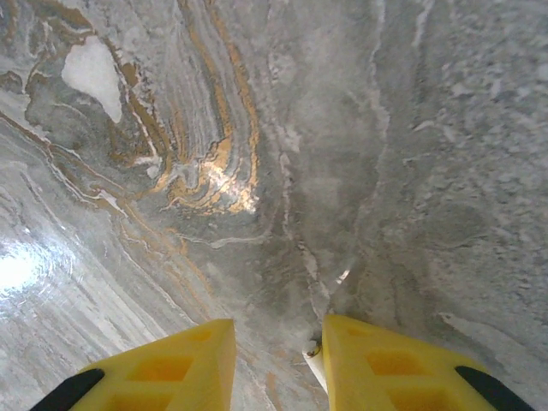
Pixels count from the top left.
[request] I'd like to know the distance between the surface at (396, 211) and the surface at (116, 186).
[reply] about 8.2 cm
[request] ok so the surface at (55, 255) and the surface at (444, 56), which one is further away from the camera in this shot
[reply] the surface at (55, 255)
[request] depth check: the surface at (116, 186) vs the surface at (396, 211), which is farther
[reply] the surface at (116, 186)
